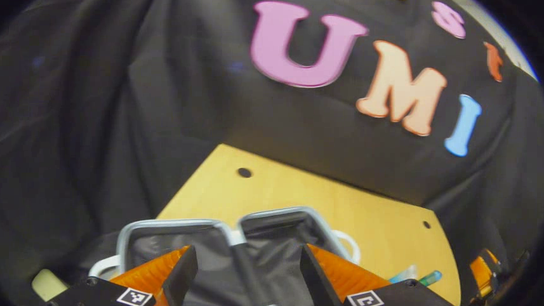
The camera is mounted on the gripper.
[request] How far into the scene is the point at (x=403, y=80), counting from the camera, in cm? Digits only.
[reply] 51.8
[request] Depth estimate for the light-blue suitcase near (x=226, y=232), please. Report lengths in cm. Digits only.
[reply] 37.5
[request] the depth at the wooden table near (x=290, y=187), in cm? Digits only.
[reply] 69.3
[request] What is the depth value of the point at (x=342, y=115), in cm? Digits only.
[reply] 64.1
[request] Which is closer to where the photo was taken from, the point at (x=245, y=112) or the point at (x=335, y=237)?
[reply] point at (x=335, y=237)
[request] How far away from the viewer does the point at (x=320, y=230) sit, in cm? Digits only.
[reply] 47.3
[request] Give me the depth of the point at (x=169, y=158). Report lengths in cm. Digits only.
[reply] 84.2
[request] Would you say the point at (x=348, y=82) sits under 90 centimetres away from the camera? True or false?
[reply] true
